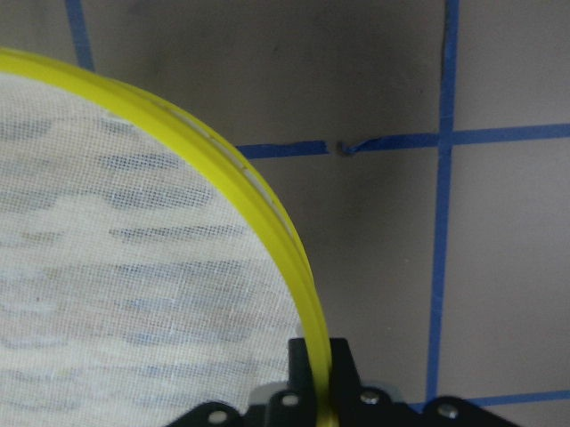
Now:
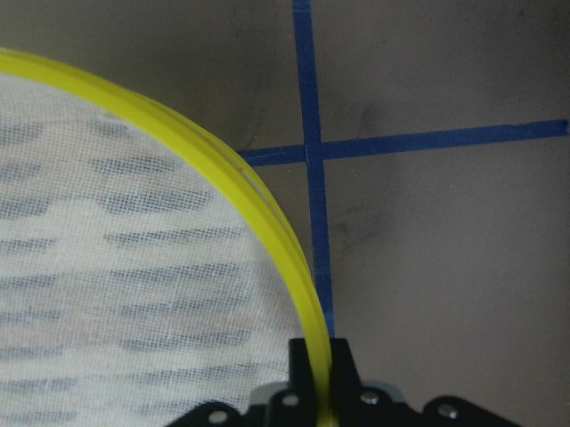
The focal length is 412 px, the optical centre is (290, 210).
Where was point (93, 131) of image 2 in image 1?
moved
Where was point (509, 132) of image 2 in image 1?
[275, 150]
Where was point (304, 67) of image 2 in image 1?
hidden
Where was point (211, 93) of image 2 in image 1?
hidden
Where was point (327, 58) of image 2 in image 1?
hidden
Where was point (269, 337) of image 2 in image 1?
moved
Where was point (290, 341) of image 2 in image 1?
moved
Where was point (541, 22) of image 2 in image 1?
[298, 55]
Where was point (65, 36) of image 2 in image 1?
out of view
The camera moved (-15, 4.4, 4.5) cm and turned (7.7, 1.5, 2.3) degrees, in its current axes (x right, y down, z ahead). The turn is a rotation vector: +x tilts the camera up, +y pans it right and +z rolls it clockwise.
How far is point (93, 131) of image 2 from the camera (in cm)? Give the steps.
In image 1: it moved, so can't triangulate
Estimated depth ≈ 14.0 cm
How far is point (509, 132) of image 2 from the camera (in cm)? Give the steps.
In image 1: (275, 150)
Lens distortion: small
With the camera's turn undone = (275, 150) rotated by (-7.7, -1.5, -2.3) degrees = (263, 207)
Disparity in x = 263 - 509 = -246 px
Pixels from centre = 263 - 290 = -27 px
Depth = (focal length · move right - pixels from centre · move ahead) / disparity = (412 · (-15) - (-27) · 4.5) / (-246) = (-6180 - (-121.5)) / (-246) = -6058.5 / (-246) = 24.6 cm
